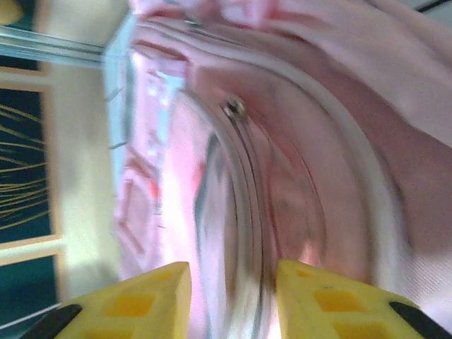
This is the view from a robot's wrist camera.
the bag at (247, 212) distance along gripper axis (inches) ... 0.6
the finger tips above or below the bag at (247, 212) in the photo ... below
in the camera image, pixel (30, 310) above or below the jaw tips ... below
